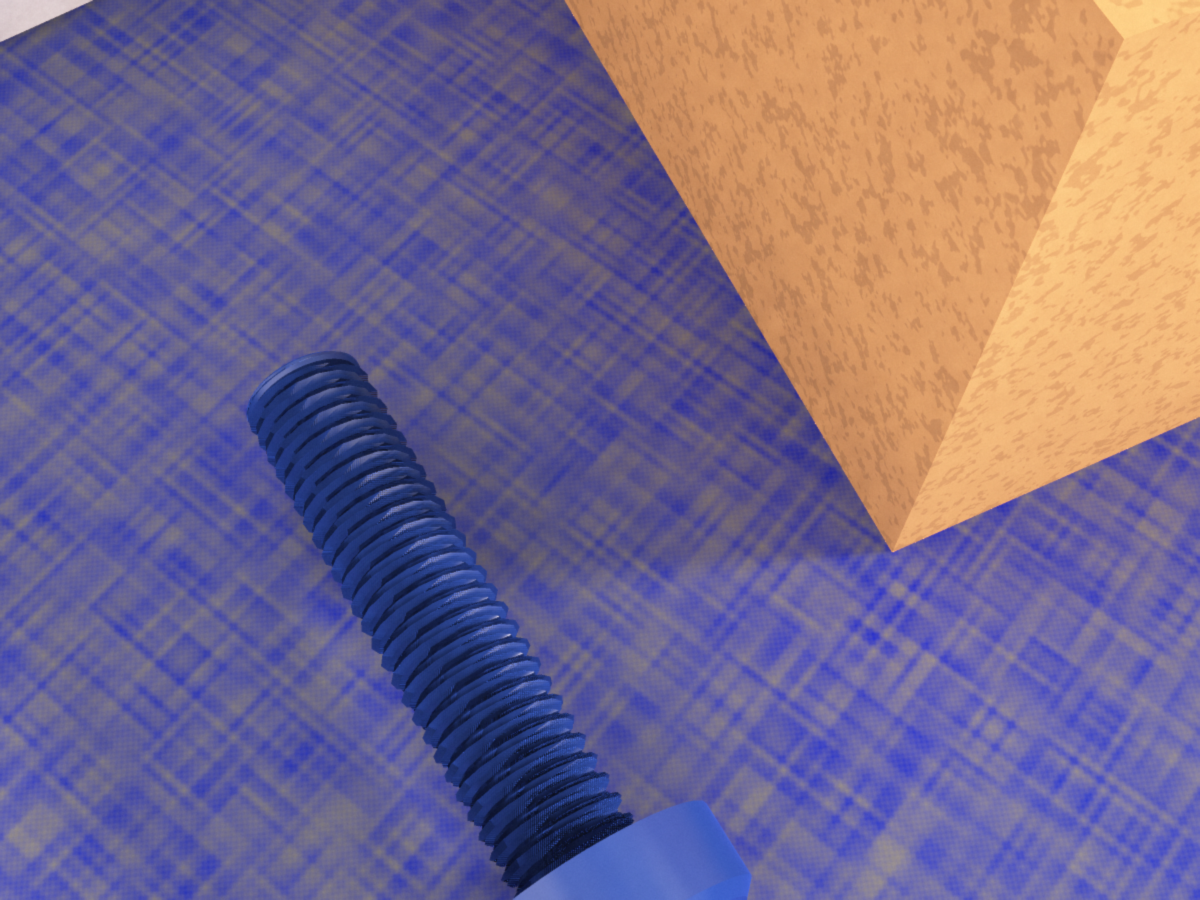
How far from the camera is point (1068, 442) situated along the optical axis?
239 millimetres

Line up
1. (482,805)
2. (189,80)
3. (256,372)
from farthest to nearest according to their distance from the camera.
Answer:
(189,80) → (256,372) → (482,805)

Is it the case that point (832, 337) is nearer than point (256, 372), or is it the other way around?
point (832, 337)

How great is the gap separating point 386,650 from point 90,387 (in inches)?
3.24

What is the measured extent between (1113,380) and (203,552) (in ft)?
0.470

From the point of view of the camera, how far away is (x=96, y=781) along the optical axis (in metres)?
0.230

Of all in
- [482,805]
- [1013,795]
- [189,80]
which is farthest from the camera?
[189,80]

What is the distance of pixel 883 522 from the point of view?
246 mm

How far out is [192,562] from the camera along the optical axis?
24.6 centimetres

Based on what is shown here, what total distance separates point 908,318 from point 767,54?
4.4cm

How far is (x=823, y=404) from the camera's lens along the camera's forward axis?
0.251 m

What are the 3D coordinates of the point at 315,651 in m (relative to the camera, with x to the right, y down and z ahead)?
(-0.044, 0.031, 0.239)

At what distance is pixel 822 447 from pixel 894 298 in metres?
0.051

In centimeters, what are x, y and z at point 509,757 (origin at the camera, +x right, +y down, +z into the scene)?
(-1.2, 4.1, 20.4)

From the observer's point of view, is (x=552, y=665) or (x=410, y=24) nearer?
(x=552, y=665)

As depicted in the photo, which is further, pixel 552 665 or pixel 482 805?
pixel 552 665

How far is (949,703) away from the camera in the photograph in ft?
0.775

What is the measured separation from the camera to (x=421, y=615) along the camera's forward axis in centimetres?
21.3

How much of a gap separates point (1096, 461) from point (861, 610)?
0.160 feet

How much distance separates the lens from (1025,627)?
242 millimetres

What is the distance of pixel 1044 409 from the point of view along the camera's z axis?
0.723 feet

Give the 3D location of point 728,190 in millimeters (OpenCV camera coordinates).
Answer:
(21, -43, 254)

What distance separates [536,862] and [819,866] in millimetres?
48
